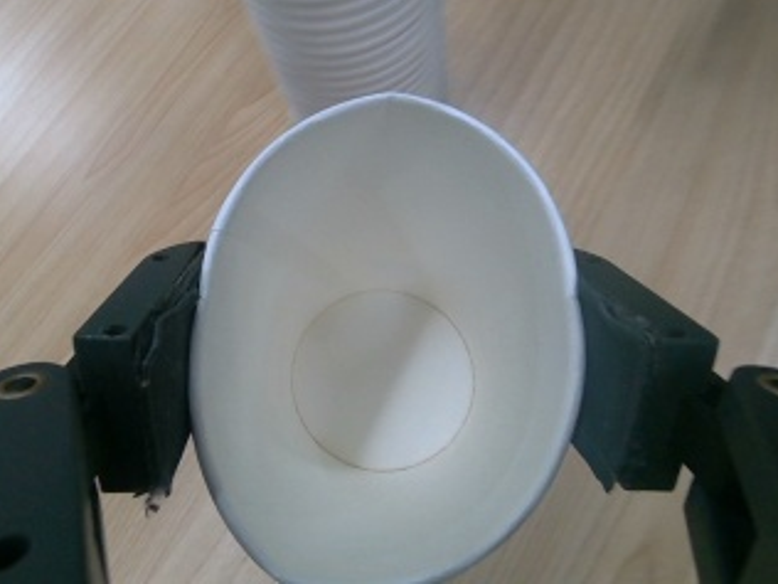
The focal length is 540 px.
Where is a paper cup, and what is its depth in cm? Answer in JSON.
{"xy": [353, 43], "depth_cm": 18.0}
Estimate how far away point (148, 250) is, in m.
0.25
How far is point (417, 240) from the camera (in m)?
0.12
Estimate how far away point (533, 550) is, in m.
0.18
